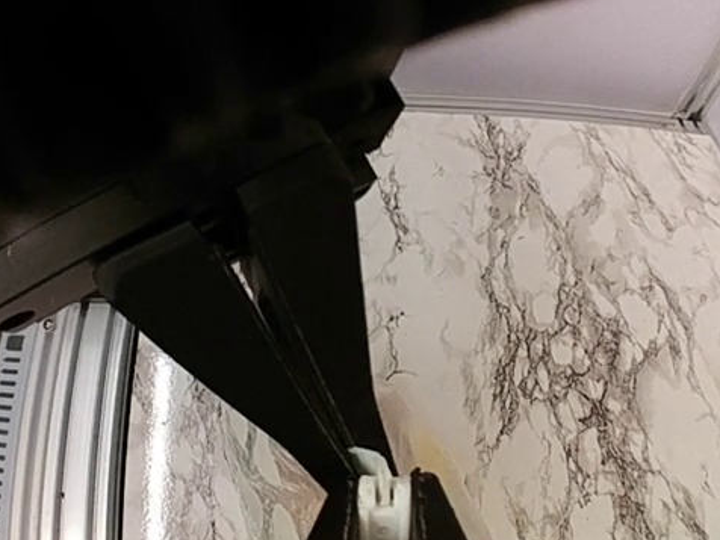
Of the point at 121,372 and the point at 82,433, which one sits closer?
the point at 82,433

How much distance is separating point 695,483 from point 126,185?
49.0cm

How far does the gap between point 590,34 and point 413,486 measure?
2.103ft

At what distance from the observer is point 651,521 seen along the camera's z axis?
0.356m

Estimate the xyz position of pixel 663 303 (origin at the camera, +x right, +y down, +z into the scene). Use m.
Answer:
(0.304, 0.037, 0.464)

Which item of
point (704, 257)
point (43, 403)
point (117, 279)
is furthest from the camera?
point (704, 257)

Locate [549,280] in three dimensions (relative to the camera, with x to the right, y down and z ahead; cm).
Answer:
(17.8, 1.1, 46.9)

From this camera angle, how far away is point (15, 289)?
76 millimetres

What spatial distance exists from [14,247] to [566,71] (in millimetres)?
682

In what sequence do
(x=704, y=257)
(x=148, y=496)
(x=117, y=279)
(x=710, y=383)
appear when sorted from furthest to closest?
(x=704, y=257), (x=710, y=383), (x=148, y=496), (x=117, y=279)

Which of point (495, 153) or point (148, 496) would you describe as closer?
point (148, 496)

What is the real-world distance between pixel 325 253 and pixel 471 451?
1.121ft

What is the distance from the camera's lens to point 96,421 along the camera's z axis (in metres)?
0.372

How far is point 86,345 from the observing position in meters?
0.404

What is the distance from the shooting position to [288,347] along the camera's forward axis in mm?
97

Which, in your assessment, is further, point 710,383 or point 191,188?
point 710,383

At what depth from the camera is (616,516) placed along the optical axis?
0.359 meters

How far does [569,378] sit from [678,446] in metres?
0.126

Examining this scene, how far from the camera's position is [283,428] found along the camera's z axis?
9.3cm

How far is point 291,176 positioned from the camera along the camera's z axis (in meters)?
0.087

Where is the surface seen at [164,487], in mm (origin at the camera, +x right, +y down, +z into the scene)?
(-148, 166, 354)

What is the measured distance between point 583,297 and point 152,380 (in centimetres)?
38.9

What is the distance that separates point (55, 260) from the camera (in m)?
0.077
